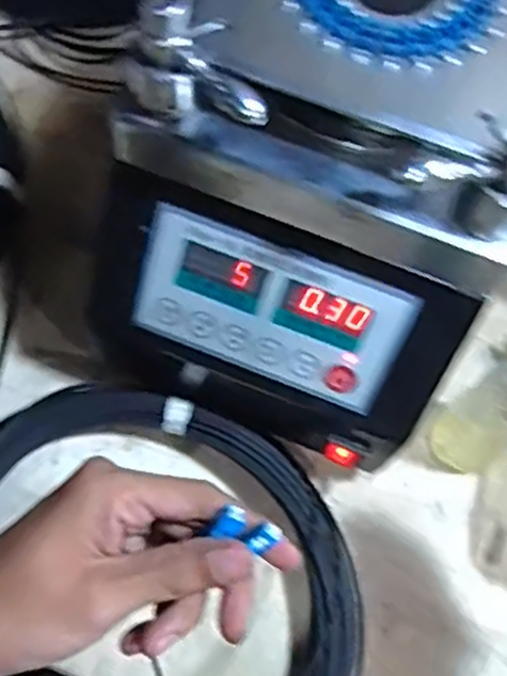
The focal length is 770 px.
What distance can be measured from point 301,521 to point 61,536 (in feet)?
0.811

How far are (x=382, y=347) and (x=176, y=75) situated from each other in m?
0.188

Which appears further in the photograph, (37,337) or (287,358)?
(37,337)

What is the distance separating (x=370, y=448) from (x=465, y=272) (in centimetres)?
19.2

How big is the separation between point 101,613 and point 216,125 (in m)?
0.238

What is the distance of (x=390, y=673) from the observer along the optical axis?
1.706ft

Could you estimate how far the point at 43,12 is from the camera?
0.675 m

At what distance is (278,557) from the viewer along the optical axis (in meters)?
0.307

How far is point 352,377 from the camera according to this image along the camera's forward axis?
460 millimetres

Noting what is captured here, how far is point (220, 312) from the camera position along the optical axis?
0.458 m

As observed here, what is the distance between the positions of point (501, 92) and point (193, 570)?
10.33 inches

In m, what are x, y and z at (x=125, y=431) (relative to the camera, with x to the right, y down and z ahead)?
(-0.092, 0.067, 0.541)

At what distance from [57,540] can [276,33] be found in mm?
251

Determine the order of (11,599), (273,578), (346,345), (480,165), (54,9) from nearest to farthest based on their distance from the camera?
(11,599)
(480,165)
(346,345)
(273,578)
(54,9)

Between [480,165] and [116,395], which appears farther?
[116,395]

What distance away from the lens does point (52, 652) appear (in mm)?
296

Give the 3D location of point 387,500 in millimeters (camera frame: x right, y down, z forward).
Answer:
(97, 118, 562)

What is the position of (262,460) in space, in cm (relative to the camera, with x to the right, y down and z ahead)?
(0.6, 8.4, 52.5)

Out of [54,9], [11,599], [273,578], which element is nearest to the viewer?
[11,599]

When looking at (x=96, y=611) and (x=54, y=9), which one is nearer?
(x=96, y=611)

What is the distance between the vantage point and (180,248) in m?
0.439

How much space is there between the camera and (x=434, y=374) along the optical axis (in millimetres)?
444

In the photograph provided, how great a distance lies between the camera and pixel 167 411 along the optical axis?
0.523 metres
